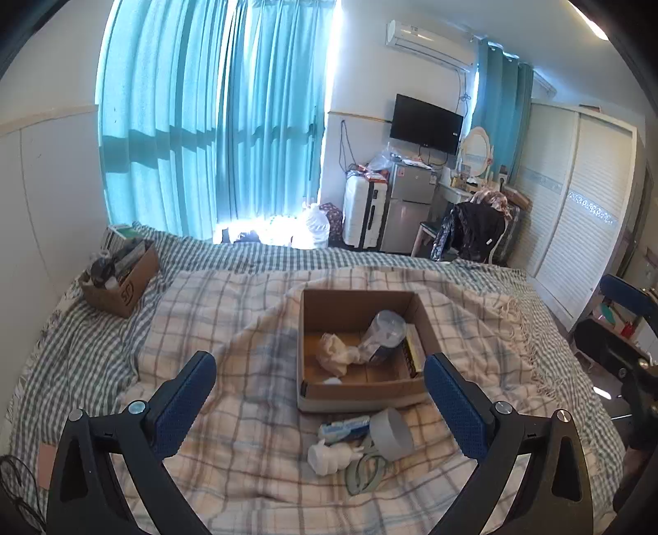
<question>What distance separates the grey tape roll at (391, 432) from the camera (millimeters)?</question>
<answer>Looks like 281mm.</answer>
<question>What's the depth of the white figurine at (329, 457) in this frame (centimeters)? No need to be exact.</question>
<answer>It's roughly 28cm from the lens.</answer>
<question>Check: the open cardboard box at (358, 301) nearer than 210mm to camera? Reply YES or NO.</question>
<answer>NO</answer>
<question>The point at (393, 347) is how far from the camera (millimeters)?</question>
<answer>416mm.</answer>
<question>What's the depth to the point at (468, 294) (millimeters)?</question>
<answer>Close to 556mm.</answer>
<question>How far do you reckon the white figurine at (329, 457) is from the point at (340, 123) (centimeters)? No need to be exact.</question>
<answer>Roughly 231cm.</answer>
